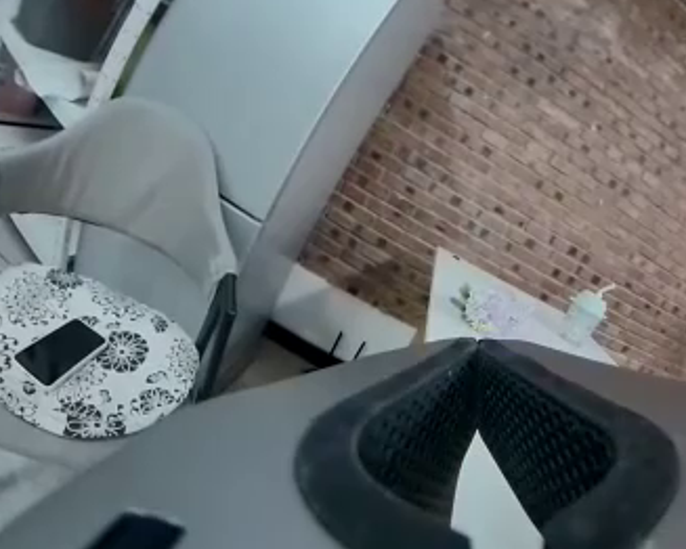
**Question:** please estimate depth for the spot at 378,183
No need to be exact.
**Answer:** 1262 millimetres

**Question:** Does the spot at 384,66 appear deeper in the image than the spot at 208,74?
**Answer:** Yes

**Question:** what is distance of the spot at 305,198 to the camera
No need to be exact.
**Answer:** 954 millimetres

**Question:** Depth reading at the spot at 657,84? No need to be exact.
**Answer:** 761 millimetres

